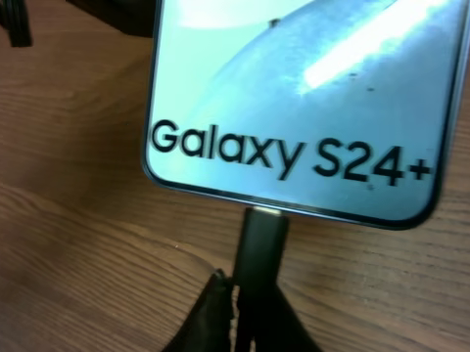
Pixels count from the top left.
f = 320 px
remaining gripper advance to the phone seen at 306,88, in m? 0.005 meters
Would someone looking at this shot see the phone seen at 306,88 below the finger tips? no
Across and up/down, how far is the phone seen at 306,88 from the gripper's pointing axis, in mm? right by 14 millimeters, then up by 58 millimeters
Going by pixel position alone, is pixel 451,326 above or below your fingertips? below
